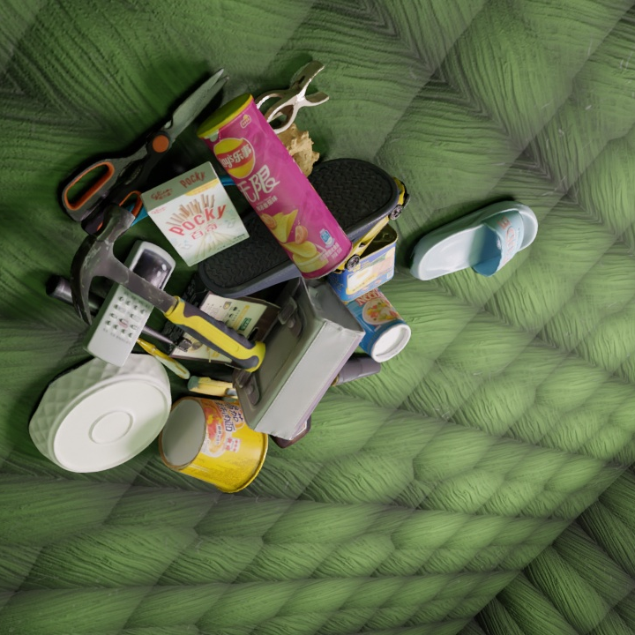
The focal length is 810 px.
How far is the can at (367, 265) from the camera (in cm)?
115.2
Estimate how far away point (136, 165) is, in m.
0.866
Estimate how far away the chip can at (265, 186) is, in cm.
89.9
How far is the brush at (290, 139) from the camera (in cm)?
94.1
